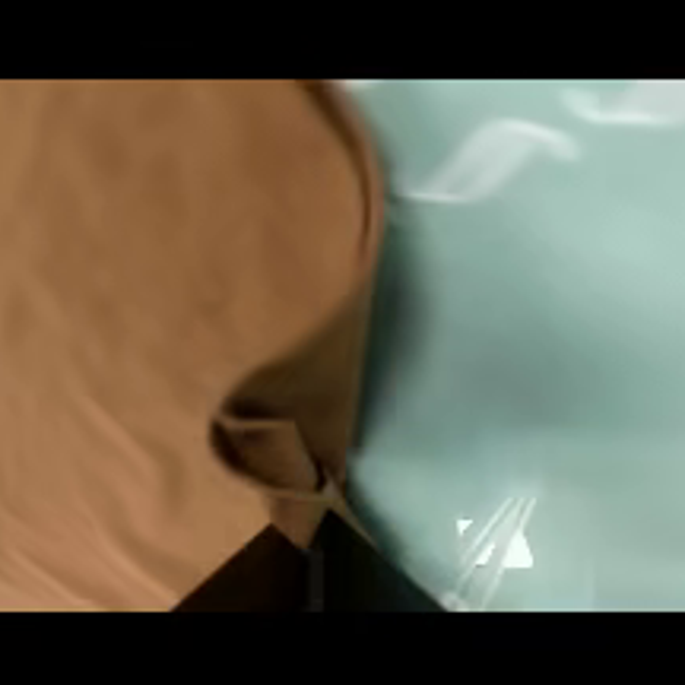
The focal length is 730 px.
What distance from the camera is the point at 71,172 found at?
0.638 ft

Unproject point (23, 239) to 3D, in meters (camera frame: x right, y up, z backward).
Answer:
(-0.096, 0.031, -0.217)

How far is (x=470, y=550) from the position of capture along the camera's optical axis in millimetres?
178

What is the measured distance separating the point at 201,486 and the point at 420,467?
0.084 m

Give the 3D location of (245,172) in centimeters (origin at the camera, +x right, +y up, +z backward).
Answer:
(-2.2, 3.8, -16.6)

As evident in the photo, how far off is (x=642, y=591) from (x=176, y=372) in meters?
0.131

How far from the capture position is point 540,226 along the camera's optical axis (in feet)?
0.431

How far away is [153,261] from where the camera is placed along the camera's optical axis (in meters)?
0.194

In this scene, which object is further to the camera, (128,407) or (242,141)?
(128,407)

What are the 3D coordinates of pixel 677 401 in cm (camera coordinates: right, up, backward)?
(5.9, -1.0, -13.2)

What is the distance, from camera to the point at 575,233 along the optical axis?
0.129m

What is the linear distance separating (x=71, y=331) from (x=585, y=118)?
16.7 centimetres

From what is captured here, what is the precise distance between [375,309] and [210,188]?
1.94 inches

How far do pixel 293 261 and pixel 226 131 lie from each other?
0.105 feet

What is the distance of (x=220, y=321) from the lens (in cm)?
19.0

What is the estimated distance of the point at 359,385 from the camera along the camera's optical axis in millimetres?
174

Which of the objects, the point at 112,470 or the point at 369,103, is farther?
the point at 112,470

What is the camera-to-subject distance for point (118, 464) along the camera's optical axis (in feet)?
0.804

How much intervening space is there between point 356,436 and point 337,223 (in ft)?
0.181

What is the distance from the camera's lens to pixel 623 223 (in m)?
0.123
